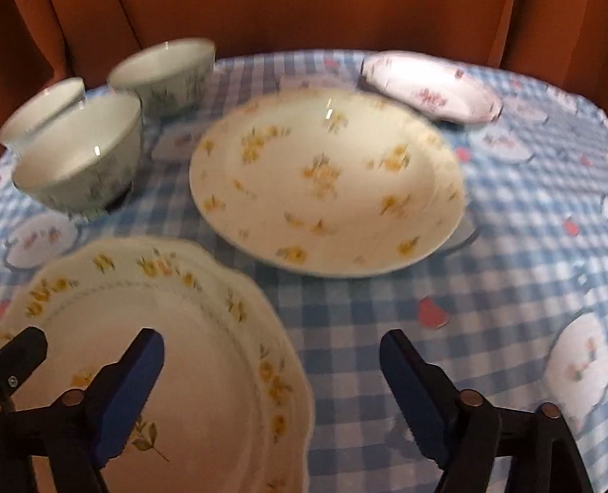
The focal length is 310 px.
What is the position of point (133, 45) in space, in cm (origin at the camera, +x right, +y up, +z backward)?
(-24.8, 30.8, -34.9)

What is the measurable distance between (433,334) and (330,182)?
0.135 m

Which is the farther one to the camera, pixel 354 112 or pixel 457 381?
pixel 354 112

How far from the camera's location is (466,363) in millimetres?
166

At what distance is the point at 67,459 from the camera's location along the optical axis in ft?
0.137

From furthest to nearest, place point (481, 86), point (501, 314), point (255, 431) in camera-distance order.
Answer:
point (481, 86), point (501, 314), point (255, 431)

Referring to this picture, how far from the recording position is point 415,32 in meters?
0.384

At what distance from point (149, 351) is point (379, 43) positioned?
0.504 m

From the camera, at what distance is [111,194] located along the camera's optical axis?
7.94 inches

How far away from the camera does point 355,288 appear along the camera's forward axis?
196 millimetres

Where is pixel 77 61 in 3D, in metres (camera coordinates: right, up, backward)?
(-0.345, 0.297, -0.329)

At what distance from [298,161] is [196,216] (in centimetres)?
9.4

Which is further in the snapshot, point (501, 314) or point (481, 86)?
point (481, 86)

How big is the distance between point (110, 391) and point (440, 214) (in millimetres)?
196

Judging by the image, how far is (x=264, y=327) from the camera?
0.145 m

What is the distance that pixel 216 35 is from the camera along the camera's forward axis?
0.374 meters

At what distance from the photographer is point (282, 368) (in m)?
0.135

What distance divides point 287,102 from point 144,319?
220 mm

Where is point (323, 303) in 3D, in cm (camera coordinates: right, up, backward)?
(1.2, -3.5, -18.9)

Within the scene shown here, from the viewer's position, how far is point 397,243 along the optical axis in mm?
175

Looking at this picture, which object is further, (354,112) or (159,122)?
(159,122)

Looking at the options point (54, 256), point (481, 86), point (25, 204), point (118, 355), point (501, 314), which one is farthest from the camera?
point (481, 86)

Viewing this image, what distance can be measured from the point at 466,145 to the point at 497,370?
23.0 cm
